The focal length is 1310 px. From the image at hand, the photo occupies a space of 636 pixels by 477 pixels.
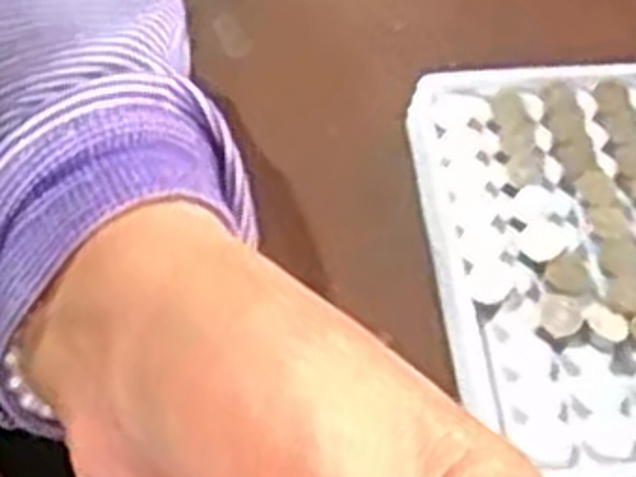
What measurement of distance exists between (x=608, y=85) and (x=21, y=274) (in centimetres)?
19.2

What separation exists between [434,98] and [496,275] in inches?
2.44

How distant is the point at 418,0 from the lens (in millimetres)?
437

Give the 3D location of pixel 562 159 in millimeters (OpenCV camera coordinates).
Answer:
(70, -22, 370)

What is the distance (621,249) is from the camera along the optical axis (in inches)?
13.86

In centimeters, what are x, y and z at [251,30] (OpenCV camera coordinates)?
(-2.2, -6.9, 42.9)

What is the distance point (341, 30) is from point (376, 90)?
0.03 m

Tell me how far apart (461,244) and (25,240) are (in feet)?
0.41

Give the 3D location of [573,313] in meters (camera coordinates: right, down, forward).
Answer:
(0.066, 0.019, 0.339)

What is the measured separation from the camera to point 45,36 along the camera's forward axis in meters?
0.30

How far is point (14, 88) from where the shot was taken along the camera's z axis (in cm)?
29.2

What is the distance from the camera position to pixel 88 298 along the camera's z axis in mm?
267

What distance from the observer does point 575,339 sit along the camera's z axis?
0.34 metres

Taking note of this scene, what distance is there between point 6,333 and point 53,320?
0.02m

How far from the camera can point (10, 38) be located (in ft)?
0.99

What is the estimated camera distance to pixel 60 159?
280 millimetres

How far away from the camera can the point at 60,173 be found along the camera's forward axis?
0.28 meters
